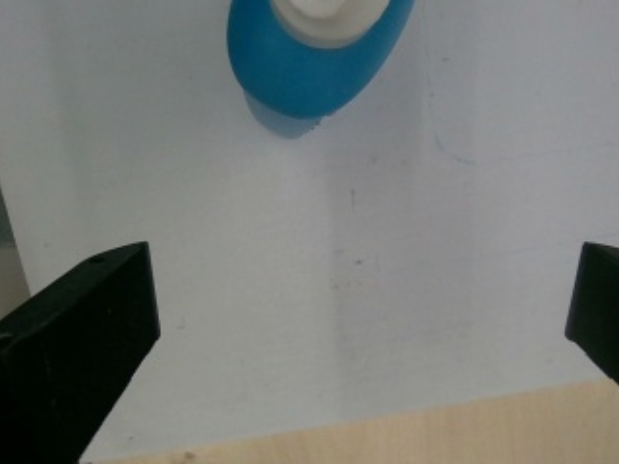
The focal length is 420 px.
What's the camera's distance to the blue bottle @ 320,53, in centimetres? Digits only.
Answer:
11.8
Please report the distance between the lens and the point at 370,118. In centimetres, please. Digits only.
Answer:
29.4
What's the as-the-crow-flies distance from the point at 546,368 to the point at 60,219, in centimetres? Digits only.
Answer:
39.2
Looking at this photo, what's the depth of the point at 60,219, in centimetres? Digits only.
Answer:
29.2
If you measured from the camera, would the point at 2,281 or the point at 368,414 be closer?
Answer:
point at 368,414
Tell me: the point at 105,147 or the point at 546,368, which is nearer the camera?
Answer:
point at 105,147
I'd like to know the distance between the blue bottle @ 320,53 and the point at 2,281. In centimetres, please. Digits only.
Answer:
107.3
